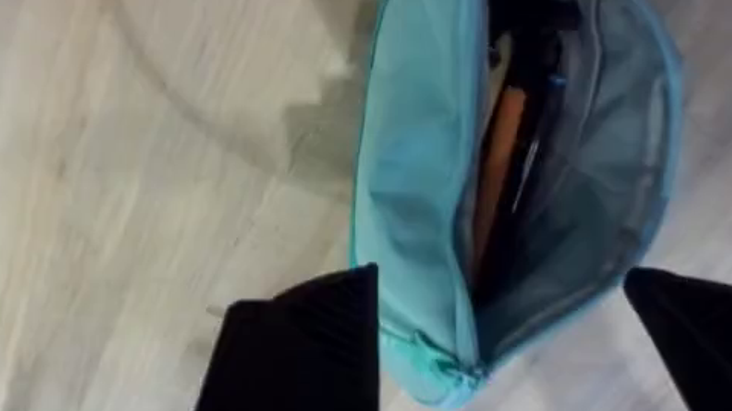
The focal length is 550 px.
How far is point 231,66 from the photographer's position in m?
0.28

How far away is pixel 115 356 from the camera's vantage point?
357 mm

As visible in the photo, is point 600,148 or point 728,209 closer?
point 600,148

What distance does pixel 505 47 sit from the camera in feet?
0.77

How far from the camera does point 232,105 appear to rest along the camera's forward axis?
0.29 meters

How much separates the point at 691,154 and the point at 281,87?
8.55 inches

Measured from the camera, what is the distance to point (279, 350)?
0.14 metres

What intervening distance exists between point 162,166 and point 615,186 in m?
0.22

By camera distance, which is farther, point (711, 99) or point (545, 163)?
point (711, 99)

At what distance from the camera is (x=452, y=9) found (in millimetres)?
190

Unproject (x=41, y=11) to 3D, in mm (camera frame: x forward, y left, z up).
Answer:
(268, 151, 90)

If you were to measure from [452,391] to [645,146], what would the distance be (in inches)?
5.18

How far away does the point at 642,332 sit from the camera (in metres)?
0.34

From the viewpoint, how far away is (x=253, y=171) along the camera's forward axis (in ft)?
0.99

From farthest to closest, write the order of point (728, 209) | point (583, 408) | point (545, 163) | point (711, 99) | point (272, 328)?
point (583, 408) → point (728, 209) → point (711, 99) → point (545, 163) → point (272, 328)

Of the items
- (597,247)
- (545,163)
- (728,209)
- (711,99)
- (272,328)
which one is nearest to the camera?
(272,328)

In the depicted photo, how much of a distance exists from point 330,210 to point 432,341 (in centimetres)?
10.0

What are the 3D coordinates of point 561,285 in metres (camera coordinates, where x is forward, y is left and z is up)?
(0.231, -0.083, -0.034)

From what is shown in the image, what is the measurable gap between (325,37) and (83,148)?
14.1 cm

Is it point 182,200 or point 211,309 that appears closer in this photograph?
point 182,200

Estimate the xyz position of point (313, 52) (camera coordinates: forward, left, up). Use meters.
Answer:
(0.274, 0.025, 0.074)

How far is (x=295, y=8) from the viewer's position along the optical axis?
265 millimetres

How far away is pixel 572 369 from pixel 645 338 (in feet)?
0.16
